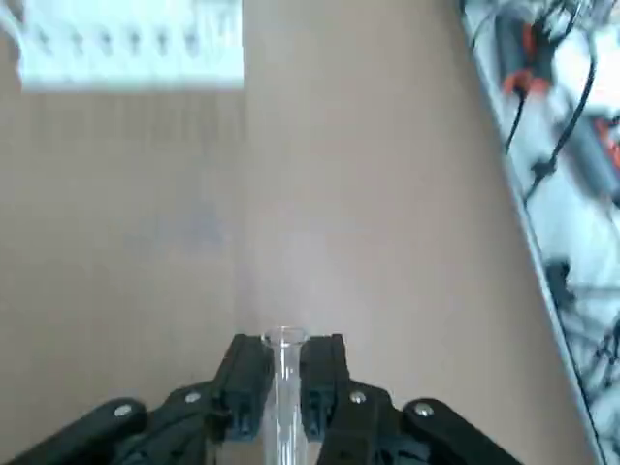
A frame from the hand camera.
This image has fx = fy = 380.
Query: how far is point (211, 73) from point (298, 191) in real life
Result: Roughly 160 millimeters.
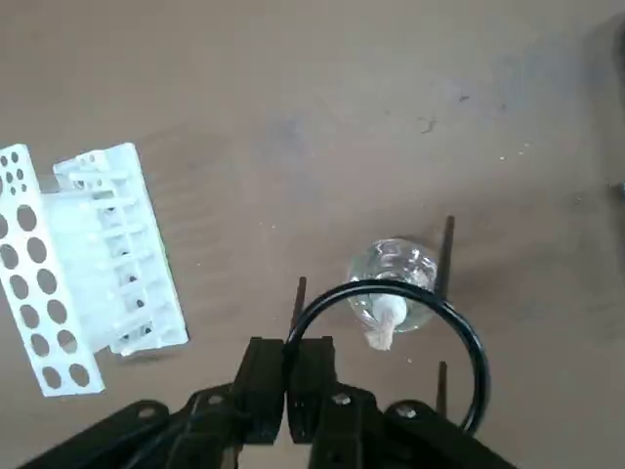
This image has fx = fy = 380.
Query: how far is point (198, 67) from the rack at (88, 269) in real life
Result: Roughly 221 millimeters.
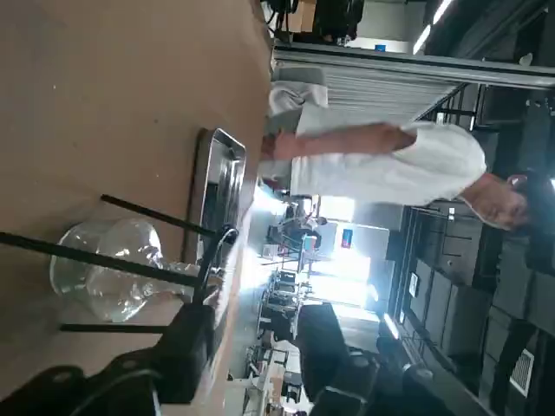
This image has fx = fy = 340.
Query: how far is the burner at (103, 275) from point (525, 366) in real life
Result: Roughly 4524 millimeters.
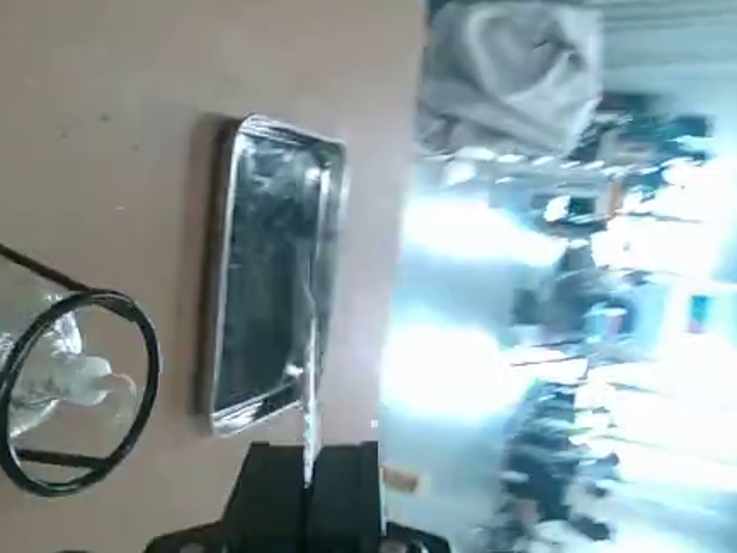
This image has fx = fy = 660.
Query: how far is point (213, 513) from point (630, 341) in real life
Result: Roughly 5766 millimeters.
